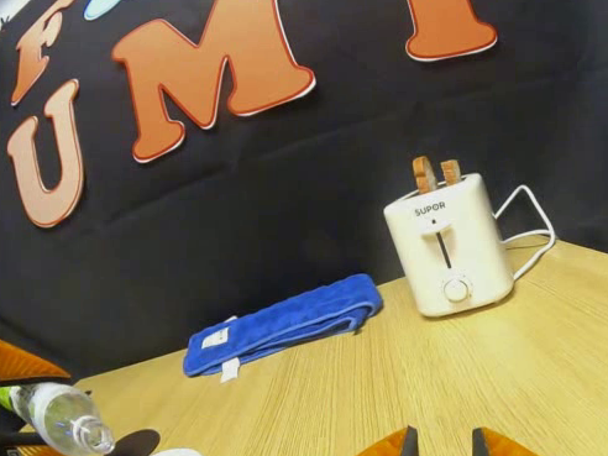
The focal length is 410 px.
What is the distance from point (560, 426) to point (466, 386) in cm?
10.3

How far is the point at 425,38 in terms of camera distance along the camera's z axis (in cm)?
59.0

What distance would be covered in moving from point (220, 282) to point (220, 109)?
359 millimetres

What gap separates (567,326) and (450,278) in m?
0.157

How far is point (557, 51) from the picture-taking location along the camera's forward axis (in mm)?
543

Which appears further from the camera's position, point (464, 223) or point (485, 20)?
point (485, 20)

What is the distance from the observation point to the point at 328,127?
65.9 cm

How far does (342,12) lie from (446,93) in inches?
9.98

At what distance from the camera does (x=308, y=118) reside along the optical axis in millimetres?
659

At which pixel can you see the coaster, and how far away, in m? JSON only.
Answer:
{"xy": [130, 446], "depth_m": 0.373}

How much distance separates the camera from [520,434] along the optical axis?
17.5 centimetres

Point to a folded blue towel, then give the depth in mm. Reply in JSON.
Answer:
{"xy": [282, 323], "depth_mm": 620}

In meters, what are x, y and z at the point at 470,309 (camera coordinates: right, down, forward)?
(0.189, 0.108, 0.417)

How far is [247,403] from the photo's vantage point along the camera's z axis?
1.333 ft

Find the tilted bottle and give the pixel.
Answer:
(64, 419)

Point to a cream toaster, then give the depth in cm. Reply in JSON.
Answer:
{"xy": [450, 244], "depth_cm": 41.3}

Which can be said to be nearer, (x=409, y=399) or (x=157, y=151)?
(x=409, y=399)

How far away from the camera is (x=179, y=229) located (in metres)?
0.738

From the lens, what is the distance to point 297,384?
0.412 metres

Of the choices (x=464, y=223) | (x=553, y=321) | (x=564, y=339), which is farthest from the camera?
(x=464, y=223)

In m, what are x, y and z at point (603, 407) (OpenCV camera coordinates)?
(0.166, 0.120, 0.157)
